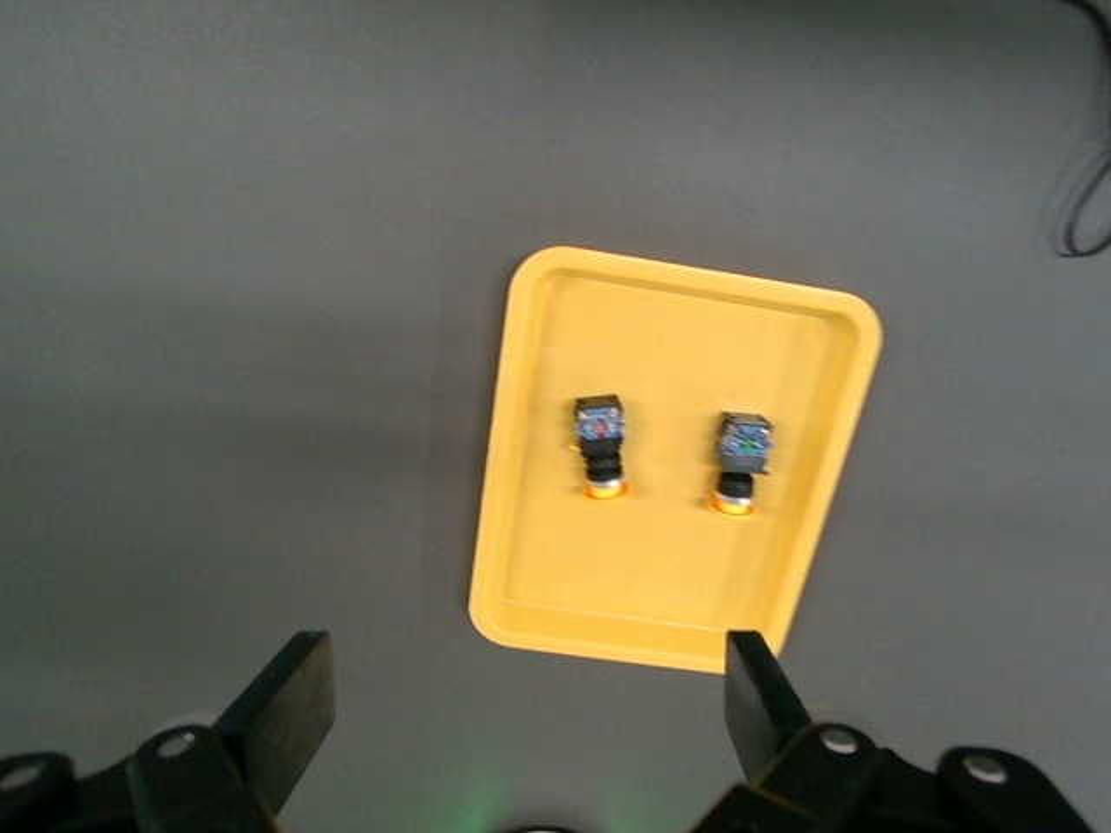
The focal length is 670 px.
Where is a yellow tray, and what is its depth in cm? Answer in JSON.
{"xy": [643, 577], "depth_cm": 57.0}
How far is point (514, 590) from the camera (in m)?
0.57
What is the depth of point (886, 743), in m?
0.63
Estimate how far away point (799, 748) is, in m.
0.10
